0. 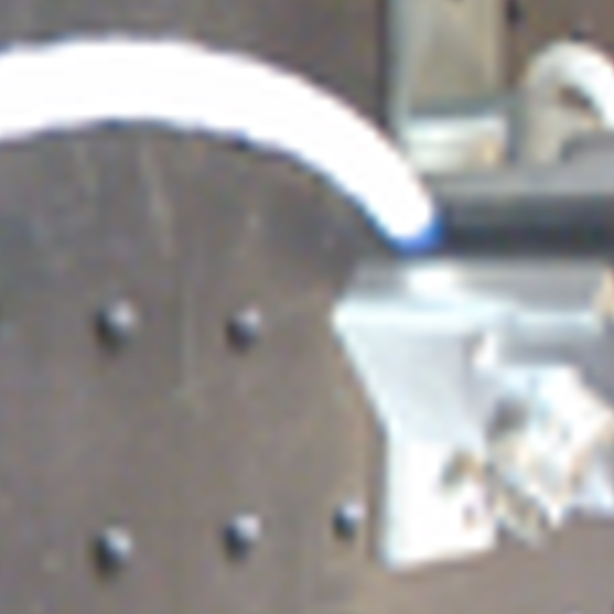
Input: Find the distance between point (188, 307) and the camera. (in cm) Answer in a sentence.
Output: Relative to the camera, point (188, 307) sits at a depth of 17.1 cm.
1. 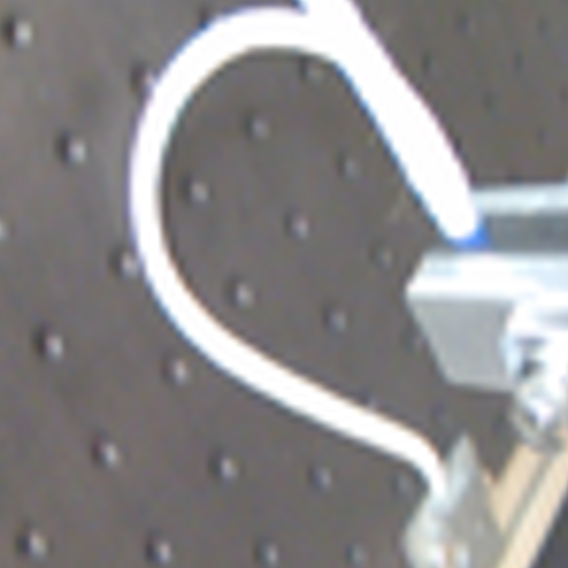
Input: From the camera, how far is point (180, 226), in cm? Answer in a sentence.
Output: The estimated depth of point (180, 226) from the camera is 20.8 cm.
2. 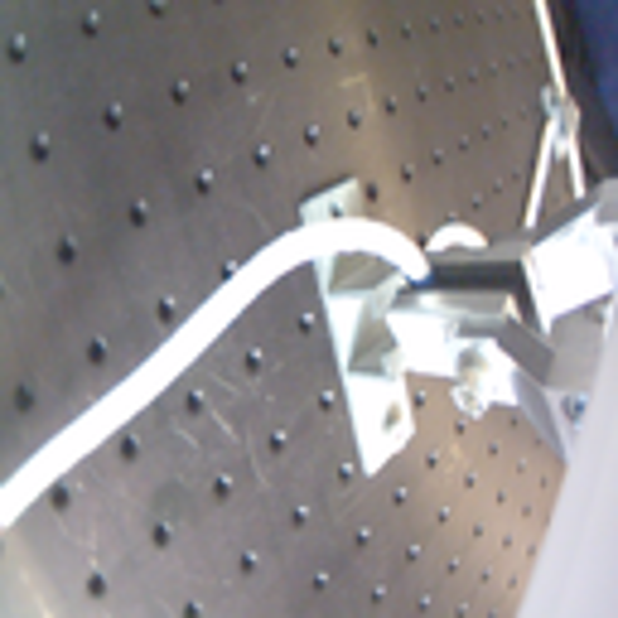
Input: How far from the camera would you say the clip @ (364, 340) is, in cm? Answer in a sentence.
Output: By my estimate, the clip @ (364, 340) is 20.5 cm from the camera.
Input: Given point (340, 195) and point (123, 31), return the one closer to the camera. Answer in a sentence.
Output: Measured from the camera, the closer of point (340, 195) and point (123, 31) is point (123, 31).
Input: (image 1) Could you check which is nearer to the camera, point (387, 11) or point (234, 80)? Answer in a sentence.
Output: Checking point (387, 11) against point (234, 80), the one with less depth is point (234, 80).
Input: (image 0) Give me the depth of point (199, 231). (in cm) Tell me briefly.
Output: The range from the camera to point (199, 231) is 17.3 cm.
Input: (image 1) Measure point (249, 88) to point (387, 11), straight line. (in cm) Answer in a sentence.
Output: A straight line from point (249, 88) to point (387, 11) would be 6.1 cm long.
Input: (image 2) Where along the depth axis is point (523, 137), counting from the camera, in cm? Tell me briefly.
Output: Looking through the camera, point (523, 137) is about 29.7 cm away.
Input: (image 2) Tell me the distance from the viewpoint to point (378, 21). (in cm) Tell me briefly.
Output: Point (378, 21) sits 22.0 cm from the camera.
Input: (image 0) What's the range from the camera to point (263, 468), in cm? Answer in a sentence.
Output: Relative to the camera, point (263, 468) sits at a depth of 18.2 cm.
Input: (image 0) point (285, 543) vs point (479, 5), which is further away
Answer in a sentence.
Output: Between point (285, 543) and point (479, 5), the one lying at greater depth is point (479, 5).
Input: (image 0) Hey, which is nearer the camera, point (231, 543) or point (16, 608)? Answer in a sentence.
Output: Comparing point (231, 543) and point (16, 608), the smaller distance from the camera belongs to point (16, 608).
